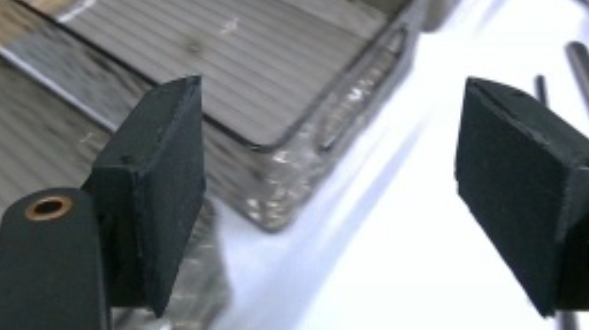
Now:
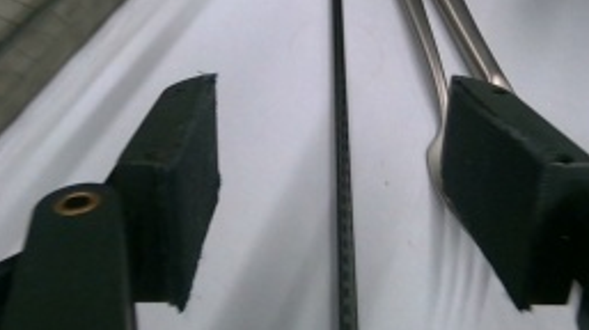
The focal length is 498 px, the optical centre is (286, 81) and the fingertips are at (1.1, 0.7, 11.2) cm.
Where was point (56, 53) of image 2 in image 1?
[356, 133]
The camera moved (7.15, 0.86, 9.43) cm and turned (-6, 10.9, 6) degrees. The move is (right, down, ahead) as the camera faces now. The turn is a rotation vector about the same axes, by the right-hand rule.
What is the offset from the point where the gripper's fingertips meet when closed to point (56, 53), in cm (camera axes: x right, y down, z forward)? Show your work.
Match in image 1: (356, 133)
Lens distortion: small
With the camera's turn undone = (356, 133) rotated by (6, -10.9, -6) degrees = (263, 78)
Disparity in x = 263 - 56 = 207 px
Pixels from centre = 263 - 286 = -23 px
Depth = (focal length * move right - pixels from centre * move ahead) / disparity = (498 * 7.15 - (-23) * 9.43) / 207 = (3560.7 - (-216.89)) / 207 = 3777.59 / 207 = 18.2 cm
Right of the camera = (x - centre x) * depth / focal length = (56 - 286) * 18.2 / 498 = -8.4 cm
Down from the camera = (y - centre y) * depth / focal length = (53 - 81) * 18.2 / 498 = -1.0 cm
From the fingertips = (right, down, depth) - fingertips = (-8.4, -1.0, 18.2) - (1.1, 0.7, 11.2) = (-9.5, -1.7, 7.0) cm
Between the fingers? no
